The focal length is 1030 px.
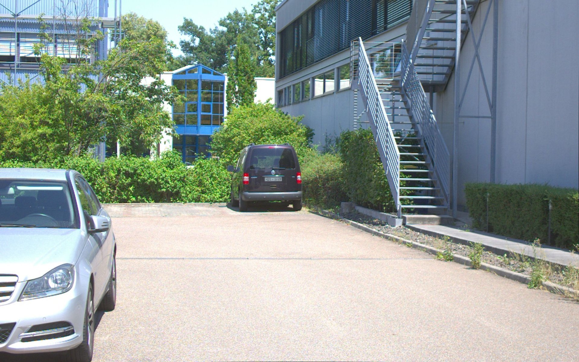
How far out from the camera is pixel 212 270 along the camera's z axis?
47.5 feet

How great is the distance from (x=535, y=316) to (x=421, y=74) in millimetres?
14455

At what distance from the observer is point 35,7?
42.5m

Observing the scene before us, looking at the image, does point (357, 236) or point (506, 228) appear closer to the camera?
point (506, 228)

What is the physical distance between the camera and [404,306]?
11168 mm

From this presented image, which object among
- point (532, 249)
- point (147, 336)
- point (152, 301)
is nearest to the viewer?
point (147, 336)

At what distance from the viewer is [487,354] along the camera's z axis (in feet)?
27.9

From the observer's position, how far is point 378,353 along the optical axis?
8451 millimetres

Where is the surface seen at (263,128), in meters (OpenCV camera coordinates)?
(-0.92, -1.86, 39.52)

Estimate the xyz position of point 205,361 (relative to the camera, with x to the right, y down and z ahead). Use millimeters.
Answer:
(-635, 1411, 7973)

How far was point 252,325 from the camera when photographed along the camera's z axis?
379 inches

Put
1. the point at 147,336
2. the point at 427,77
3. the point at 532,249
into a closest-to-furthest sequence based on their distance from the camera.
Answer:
the point at 147,336 < the point at 532,249 < the point at 427,77

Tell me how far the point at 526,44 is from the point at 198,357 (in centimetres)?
1478

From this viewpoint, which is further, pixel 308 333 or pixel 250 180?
pixel 250 180

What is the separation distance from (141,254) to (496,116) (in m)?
9.59

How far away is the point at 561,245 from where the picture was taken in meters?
16.3

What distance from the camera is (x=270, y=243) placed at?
1929 cm

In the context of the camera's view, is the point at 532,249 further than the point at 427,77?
No

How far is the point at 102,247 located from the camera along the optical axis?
27.9ft

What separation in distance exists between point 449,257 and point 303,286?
177 inches

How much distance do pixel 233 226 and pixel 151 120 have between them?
10939mm

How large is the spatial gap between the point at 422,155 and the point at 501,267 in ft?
40.0

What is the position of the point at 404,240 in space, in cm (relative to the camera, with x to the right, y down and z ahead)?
(223, 120, 1976)
